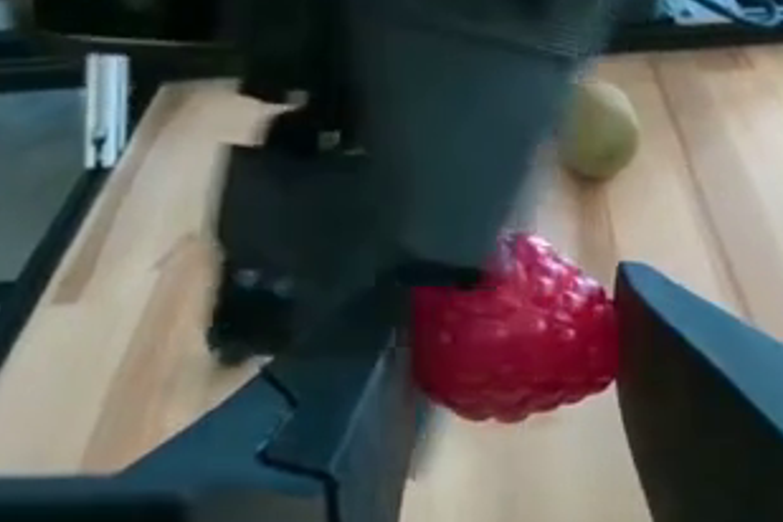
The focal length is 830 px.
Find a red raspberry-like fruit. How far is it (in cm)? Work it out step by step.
Position in the image: (510, 330)
Edges: (492, 268), (536, 414)
Size in pixels = sqrt((536 - 492)**2 + (414 - 268)**2) = 152 px
Physical size ~ 1.9 cm
Depth = focal length * physical size / size in pixels = 830 * 1.9 / 152 = 10.4 cm
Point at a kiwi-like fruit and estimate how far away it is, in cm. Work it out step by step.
Position in the image: (601, 127)
Edges: (583, 179), (616, 86)
Size in pixels = sqrt((616 - 583)**2 + (179 - 86)**2) = 99 px
Physical size ~ 5.8 cm
Depth = focal length * physical size / size in pixels = 830 * 5.8 / 99 = 48.6 cm
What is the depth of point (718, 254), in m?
0.441
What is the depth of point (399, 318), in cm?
9.1
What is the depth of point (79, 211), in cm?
51.2
